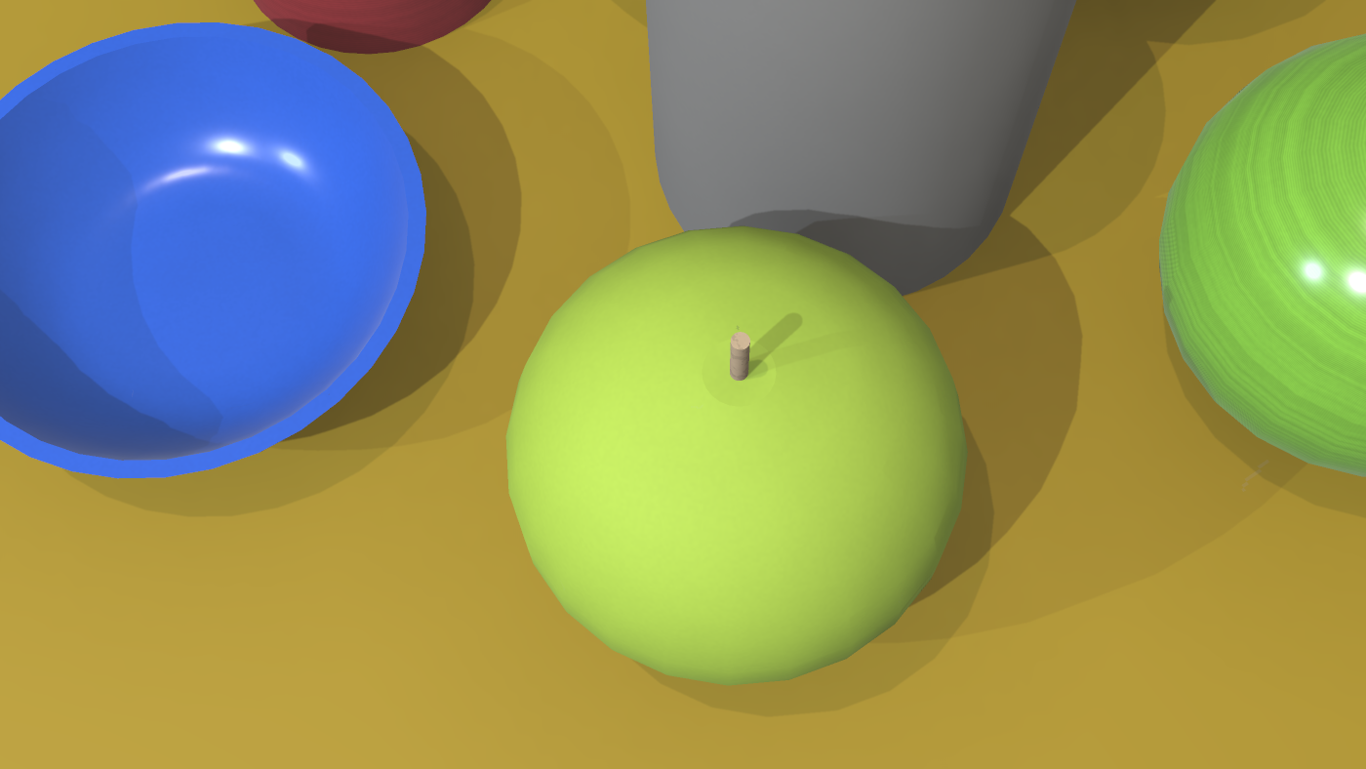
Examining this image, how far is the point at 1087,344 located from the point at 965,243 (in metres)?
0.028

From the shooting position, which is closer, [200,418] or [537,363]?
[537,363]

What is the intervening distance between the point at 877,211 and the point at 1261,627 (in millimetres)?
93

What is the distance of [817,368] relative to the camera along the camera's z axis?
0.216 metres

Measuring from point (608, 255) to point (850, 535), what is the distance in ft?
0.314

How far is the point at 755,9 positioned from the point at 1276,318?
0.289 ft

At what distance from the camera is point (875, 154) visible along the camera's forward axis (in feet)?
0.785

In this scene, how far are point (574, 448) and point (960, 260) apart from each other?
0.099 metres

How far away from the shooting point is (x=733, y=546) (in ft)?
0.694

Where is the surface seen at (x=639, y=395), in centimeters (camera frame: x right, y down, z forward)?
(-0.6, 0.2, 21.5)

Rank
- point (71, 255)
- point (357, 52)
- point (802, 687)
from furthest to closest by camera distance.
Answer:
point (357, 52) > point (71, 255) > point (802, 687)

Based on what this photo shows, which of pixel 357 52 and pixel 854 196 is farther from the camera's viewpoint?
pixel 357 52

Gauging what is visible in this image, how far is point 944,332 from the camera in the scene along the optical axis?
0.285m

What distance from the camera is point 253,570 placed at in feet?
0.888

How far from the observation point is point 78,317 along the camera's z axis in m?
0.284

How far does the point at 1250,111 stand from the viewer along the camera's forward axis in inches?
9.59

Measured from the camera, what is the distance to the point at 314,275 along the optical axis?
28.7cm

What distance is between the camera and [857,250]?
268 millimetres

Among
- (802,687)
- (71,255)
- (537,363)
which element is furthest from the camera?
(71,255)

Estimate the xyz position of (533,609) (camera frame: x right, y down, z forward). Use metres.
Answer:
(-0.025, 0.037, 0.267)

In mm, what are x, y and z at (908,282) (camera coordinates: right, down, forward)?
(40, -18, 284)

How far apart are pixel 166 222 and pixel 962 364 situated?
14.5 cm
